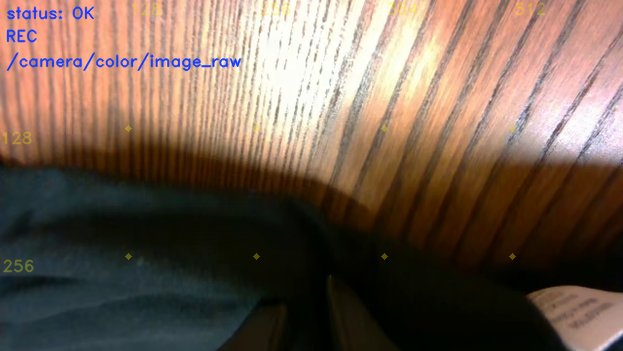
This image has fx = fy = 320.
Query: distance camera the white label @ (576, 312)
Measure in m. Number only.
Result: 0.085
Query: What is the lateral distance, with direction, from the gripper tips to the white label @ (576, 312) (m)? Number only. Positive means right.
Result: 0.073
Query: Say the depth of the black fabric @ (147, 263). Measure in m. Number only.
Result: 0.116
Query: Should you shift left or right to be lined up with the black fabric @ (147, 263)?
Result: left
